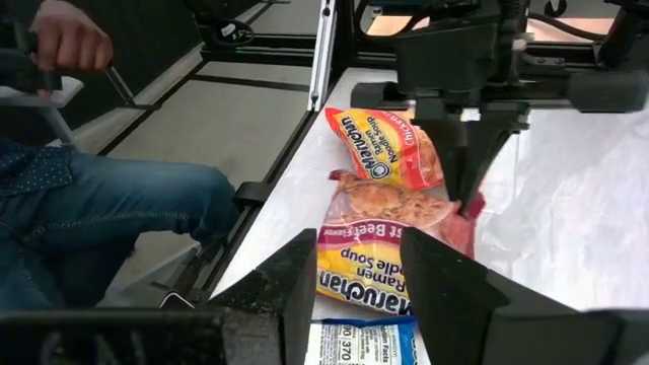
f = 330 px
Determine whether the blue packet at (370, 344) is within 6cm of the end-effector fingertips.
No
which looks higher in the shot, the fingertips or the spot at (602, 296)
The fingertips
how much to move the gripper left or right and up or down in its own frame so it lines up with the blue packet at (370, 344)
Right 1.9cm, down 12.0cm
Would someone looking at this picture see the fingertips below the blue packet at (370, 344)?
No
